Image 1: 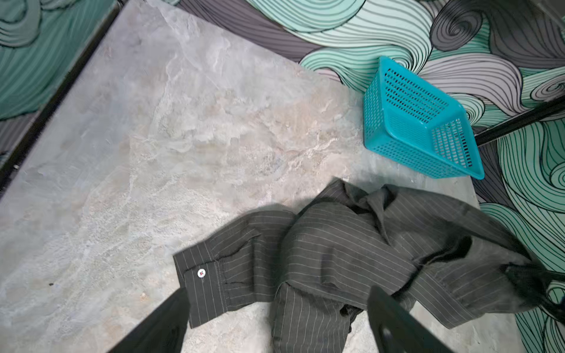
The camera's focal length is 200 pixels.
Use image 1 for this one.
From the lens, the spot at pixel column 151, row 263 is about 29.2 centimetres away.
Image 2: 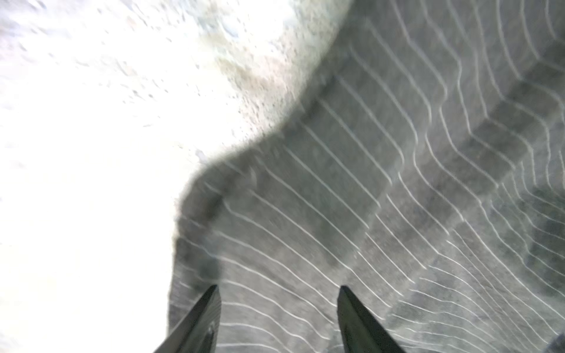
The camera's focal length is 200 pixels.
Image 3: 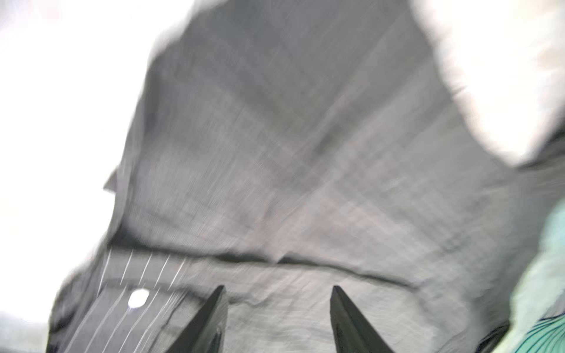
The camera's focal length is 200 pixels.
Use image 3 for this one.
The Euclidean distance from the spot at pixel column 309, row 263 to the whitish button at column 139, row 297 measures 15.9 centimetres.
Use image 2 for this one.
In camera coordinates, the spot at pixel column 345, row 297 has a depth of 8.4 centimetres.
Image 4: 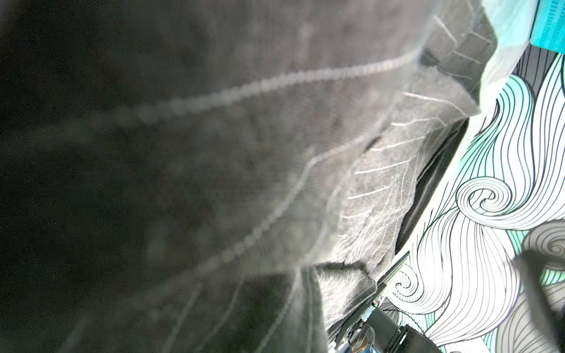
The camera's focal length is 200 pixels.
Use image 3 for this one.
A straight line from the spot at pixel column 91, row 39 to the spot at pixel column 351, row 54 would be 17.7 centimetres long.
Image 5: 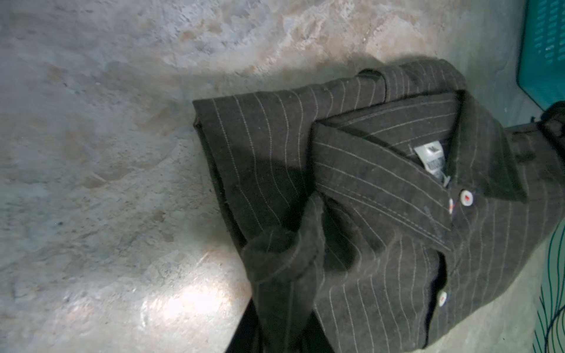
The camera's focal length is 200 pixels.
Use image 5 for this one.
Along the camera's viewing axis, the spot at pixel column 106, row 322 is 10.6 centimetres out.
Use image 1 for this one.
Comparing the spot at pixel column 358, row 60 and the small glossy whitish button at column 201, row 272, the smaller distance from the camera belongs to the small glossy whitish button at column 201, row 272.
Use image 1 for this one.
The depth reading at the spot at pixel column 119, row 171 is 31.4 centimetres.
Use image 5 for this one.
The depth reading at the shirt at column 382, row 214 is 11.6 centimetres.
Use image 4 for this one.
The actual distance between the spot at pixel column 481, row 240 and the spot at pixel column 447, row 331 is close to 28.5 centimetres.
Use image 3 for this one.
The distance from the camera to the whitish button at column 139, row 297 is 16.8 centimetres.
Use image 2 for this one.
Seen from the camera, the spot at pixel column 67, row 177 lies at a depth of 7.7 centimetres.
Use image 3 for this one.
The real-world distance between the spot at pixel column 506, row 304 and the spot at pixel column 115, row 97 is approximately 69.7 centimetres.
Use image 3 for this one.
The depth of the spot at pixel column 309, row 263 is 21.2 centimetres.
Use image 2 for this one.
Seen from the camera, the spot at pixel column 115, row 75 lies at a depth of 7.1 centimetres.
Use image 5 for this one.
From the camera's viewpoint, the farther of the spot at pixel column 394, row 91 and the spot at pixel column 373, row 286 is the spot at pixel column 394, row 91.
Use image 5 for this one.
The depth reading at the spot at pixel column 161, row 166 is 11.4 centimetres.
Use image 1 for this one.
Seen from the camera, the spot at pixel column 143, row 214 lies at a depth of 30.7 centimetres.
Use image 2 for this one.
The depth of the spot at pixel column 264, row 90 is 8.6 centimetres.
